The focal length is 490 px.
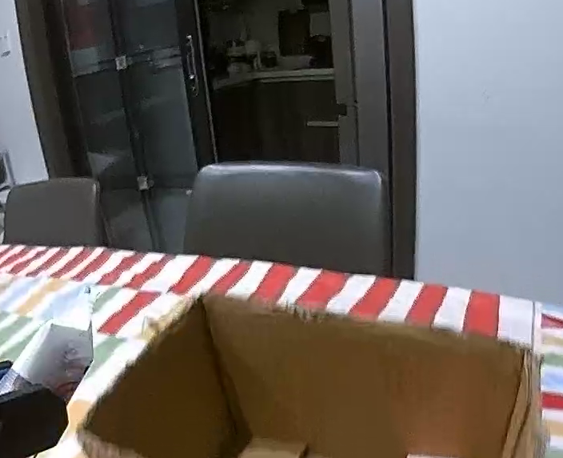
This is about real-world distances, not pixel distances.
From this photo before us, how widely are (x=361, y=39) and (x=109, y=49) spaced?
0.967 metres

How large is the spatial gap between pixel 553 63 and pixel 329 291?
91.1 cm

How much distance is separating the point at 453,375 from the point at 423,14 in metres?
1.138

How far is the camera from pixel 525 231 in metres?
1.268

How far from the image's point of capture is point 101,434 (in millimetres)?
251

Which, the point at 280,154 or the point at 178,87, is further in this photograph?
the point at 280,154

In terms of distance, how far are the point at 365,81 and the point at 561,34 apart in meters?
0.627

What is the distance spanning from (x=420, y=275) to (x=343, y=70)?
2.376 ft

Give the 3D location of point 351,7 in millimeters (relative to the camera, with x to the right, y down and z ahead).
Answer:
(209, -730, 1480)

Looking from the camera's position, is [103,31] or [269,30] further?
[269,30]

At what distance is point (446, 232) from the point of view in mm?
1379

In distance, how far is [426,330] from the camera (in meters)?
0.283

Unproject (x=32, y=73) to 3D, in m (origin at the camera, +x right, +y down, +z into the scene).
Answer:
(-1.043, -0.724, 1.856)

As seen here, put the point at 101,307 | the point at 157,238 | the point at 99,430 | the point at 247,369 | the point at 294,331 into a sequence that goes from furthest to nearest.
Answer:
the point at 157,238 > the point at 101,307 > the point at 247,369 > the point at 294,331 > the point at 99,430

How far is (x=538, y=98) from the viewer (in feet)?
3.671

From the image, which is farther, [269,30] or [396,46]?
[269,30]

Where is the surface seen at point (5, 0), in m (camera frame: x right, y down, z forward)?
(-1.173, -1.078, 1.753)

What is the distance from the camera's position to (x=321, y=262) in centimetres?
79.0

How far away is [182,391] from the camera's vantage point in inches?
12.96

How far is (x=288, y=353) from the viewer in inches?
13.17

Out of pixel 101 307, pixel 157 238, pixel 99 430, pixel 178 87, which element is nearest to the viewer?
pixel 99 430

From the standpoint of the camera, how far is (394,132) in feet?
4.399

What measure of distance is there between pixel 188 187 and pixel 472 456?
1712mm
